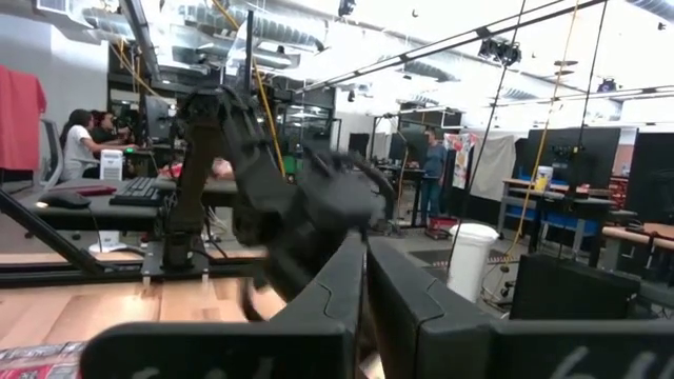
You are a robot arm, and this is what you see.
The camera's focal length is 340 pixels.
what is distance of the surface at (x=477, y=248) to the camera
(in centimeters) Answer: ~256.5 centimeters
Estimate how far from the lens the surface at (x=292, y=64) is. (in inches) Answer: ~202.5 inches
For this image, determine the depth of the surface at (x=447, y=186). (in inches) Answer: ~192.1 inches
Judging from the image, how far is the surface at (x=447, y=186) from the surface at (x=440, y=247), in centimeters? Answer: ~115.6 centimeters
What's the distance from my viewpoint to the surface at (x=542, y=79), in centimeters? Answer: ~492.0 centimeters
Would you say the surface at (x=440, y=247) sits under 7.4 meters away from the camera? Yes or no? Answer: yes
